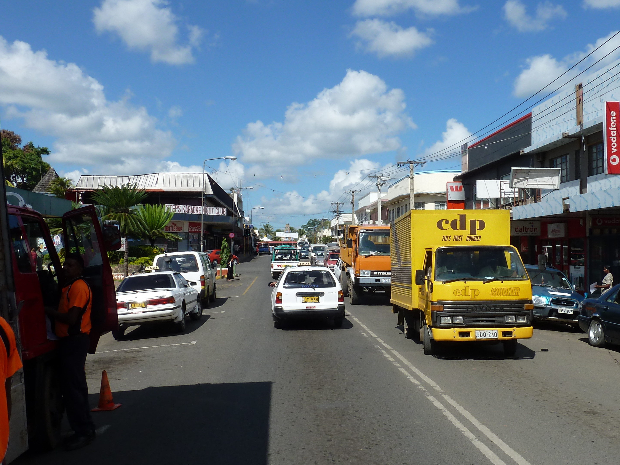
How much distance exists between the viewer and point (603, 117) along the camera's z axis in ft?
73.3

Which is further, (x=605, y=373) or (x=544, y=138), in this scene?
(x=544, y=138)

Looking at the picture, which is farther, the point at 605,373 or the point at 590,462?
the point at 605,373

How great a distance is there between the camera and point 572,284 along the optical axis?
74.9 ft

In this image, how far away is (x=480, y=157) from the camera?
36.2 metres

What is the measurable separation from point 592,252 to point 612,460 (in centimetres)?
2106

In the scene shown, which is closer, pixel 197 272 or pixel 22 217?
pixel 22 217

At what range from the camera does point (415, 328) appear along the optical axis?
13406mm

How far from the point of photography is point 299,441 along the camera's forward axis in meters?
6.18

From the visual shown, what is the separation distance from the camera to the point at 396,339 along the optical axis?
1368cm

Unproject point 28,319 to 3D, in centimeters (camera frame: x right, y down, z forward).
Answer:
(-248, 77, 560)

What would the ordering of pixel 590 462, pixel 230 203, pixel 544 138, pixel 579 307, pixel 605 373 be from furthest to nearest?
pixel 230 203 > pixel 544 138 > pixel 579 307 > pixel 605 373 > pixel 590 462

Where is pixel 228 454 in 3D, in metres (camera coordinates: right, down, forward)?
(-0.76, 2.10, 5.81)

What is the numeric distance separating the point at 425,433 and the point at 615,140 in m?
17.3

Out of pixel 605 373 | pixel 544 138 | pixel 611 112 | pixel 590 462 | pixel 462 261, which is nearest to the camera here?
pixel 590 462

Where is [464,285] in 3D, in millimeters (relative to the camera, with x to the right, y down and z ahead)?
(2791, 948, 10827)

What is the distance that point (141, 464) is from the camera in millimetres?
5694

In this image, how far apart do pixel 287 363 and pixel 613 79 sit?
57.3 feet

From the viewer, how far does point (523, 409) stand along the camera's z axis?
7.23 metres

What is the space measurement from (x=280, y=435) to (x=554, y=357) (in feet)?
22.7

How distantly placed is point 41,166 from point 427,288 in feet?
190

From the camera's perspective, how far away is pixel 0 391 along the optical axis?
120 inches

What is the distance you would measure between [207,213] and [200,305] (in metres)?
38.6
